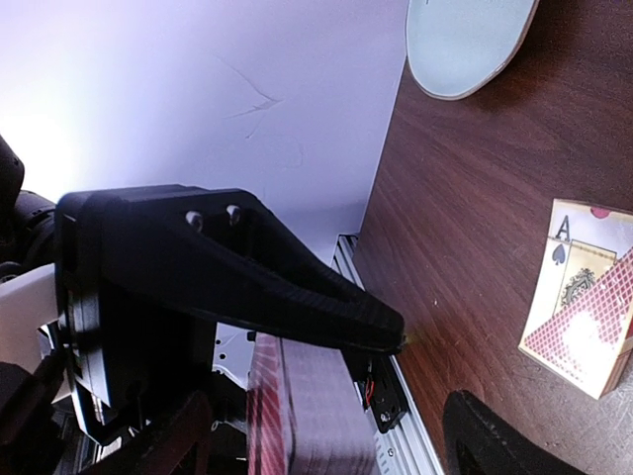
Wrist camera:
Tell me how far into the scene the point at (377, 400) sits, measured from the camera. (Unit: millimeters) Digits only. 370
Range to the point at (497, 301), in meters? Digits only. 0.219
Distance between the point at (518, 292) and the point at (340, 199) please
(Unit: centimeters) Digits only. 35.8
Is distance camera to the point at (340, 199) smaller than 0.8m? yes
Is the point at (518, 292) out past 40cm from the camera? no
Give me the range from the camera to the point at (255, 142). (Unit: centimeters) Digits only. 45.5
